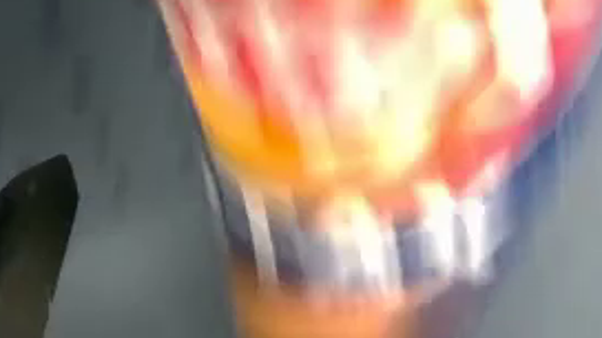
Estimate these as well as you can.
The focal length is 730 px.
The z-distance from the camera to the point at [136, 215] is 24.4 cm.
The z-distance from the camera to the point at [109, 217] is 24.2 cm.
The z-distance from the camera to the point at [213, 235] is 24.3 cm.
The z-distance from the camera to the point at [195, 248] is 23.8 cm.
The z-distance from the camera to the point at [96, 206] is 24.0 cm.
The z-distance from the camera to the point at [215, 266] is 23.5 cm.
